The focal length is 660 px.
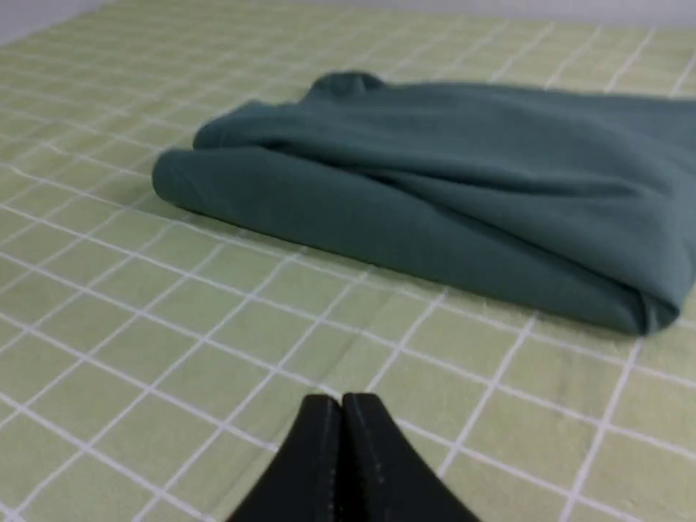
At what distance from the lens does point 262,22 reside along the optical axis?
0.813 m

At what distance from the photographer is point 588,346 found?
0.314 m

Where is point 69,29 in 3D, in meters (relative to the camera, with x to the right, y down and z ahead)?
(-0.387, -0.322, 0.907)

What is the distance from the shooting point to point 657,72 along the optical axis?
1.841ft

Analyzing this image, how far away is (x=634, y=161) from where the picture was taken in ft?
1.079

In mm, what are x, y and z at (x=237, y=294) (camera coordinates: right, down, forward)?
(-64, 20, 379)

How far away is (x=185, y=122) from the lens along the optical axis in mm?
595

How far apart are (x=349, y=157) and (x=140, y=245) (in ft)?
0.530

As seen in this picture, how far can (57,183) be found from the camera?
1.728 ft

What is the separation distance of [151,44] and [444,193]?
595 mm

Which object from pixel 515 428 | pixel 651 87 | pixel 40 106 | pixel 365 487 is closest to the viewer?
pixel 365 487

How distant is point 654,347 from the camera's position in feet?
1.019

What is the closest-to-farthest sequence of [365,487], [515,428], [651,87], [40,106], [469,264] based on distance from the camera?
[365,487] < [515,428] < [469,264] < [651,87] < [40,106]

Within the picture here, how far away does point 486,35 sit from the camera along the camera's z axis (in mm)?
679

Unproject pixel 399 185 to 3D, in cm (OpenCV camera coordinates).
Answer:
(2.7, -3.9, 34.8)

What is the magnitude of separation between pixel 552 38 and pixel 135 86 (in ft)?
1.390

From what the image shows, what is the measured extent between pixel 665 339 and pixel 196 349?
0.229 metres

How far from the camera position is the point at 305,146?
39.7cm

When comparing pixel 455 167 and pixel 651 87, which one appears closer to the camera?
pixel 455 167

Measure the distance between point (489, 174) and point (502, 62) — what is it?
1.070 ft

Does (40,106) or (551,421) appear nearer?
(551,421)

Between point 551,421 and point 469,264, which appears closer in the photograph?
point 551,421

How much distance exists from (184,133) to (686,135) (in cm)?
38.9
